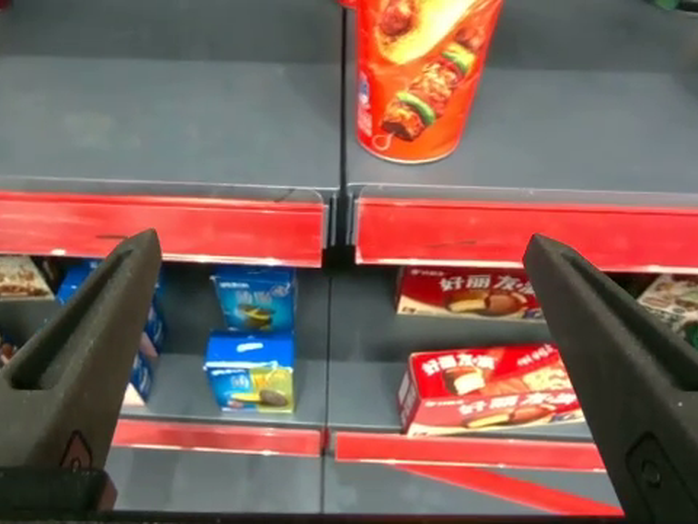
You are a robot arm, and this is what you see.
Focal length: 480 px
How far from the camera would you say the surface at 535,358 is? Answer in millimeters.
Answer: 533 millimeters
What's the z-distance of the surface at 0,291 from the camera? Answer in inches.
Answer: 24.9 inches
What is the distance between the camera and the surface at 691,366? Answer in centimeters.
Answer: 8.5 centimeters
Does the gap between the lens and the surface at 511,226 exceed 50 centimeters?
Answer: Nope
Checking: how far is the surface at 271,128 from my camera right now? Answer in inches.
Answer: 12.0 inches
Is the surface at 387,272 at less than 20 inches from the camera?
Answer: Nope
